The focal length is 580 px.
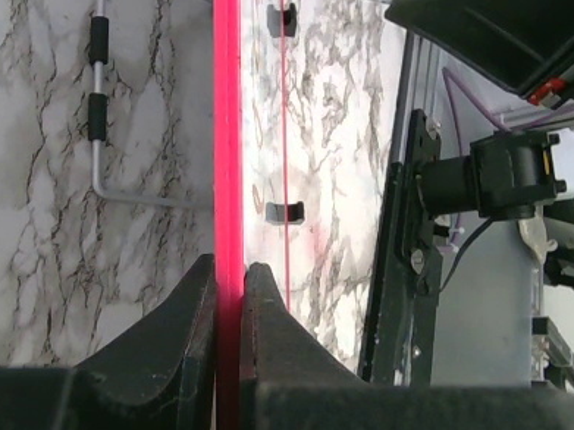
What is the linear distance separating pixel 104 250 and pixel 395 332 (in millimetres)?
356

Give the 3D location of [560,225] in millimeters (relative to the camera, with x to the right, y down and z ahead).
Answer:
(553, 20, 1195)

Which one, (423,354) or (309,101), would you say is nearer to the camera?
(309,101)

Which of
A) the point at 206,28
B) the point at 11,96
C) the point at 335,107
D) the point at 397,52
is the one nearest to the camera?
the point at 11,96

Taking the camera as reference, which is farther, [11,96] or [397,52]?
[397,52]

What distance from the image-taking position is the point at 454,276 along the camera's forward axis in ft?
2.410

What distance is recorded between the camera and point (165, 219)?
1.160ft

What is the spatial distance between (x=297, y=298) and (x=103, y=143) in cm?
20.7

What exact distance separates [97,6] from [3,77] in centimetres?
8.0

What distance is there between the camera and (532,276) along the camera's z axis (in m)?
1.044

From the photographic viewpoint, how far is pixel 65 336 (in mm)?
288

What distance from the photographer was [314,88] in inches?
20.48

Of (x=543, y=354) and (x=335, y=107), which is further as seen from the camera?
(x=543, y=354)

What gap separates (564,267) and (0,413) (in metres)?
1.403

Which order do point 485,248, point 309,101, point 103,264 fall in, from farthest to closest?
point 485,248
point 309,101
point 103,264

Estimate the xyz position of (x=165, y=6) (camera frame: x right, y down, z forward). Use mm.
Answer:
(-81, -139, 375)

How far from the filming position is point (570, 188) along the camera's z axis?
56.0cm

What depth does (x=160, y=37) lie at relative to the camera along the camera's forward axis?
368mm

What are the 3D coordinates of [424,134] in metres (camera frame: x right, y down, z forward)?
(0.165, -0.097, 0.698)

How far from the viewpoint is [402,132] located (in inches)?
26.19

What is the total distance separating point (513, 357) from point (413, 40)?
19.75 inches

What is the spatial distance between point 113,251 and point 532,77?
0.238 m

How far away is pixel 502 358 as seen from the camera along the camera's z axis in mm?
852
